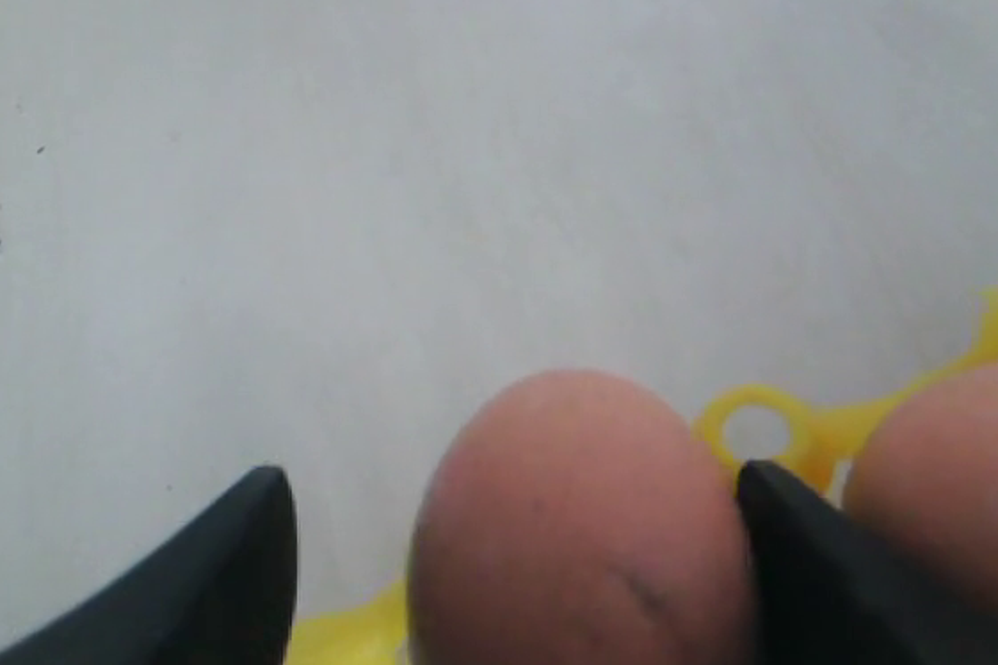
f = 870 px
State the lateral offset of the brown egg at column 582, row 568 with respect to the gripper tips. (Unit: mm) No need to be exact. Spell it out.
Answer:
right: seven millimetres
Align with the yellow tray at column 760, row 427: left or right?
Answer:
right
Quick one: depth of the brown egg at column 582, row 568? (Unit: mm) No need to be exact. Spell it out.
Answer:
ninety-one millimetres
